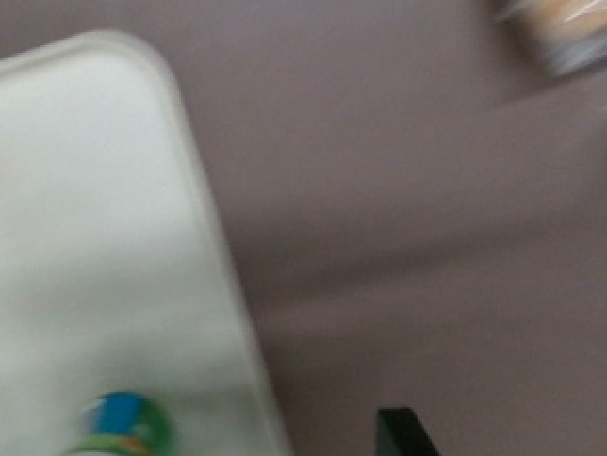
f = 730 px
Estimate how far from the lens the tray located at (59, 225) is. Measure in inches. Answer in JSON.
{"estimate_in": 13.0}
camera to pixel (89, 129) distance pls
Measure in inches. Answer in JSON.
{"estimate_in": 12.7}
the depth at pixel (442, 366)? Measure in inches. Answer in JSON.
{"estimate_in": 14.0}
